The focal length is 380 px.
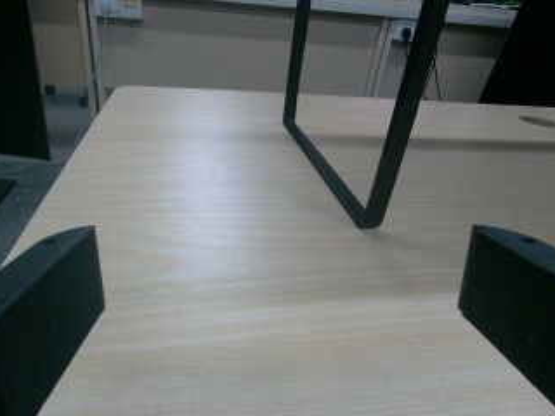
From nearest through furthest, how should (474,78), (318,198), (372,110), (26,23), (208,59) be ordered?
(318,198)
(372,110)
(26,23)
(208,59)
(474,78)

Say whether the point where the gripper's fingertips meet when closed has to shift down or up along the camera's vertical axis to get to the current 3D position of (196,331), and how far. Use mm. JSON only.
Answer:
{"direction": "down", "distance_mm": 42}

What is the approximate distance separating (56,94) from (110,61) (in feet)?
4.166

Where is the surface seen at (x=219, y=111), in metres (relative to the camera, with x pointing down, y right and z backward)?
(-0.104, -0.064, -0.404)

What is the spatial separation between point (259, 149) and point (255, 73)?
52.87 inches

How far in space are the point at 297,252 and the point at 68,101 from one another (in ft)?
8.481

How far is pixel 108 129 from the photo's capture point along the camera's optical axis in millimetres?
317

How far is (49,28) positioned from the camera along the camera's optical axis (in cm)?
132.4

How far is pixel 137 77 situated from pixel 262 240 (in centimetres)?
151.2

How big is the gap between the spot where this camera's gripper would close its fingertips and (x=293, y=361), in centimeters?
5.8

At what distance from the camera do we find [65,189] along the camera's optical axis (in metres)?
0.221

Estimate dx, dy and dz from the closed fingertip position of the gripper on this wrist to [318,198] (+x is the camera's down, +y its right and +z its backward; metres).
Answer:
(-0.013, 0.026, -0.145)

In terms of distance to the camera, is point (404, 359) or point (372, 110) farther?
point (372, 110)

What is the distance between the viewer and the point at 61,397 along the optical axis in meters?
0.113

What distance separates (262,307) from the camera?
162mm

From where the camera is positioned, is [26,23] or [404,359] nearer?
[404,359]

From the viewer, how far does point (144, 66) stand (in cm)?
147.6

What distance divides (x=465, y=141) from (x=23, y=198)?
142.9 cm

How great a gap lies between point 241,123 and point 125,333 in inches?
10.80

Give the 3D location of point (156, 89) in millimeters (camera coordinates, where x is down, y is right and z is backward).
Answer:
(-147, -149, -452)

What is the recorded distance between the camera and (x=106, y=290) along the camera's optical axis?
0.156m

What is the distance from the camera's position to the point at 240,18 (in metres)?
1.442

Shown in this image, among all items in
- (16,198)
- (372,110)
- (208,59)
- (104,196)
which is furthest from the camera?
(208,59)

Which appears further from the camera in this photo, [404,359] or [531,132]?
[531,132]

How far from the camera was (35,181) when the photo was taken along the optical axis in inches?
55.72

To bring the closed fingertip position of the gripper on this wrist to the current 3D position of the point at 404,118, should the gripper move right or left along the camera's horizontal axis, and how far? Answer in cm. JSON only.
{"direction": "right", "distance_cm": 6.0}

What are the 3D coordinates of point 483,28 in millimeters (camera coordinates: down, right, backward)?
(-759, 864, -1655)
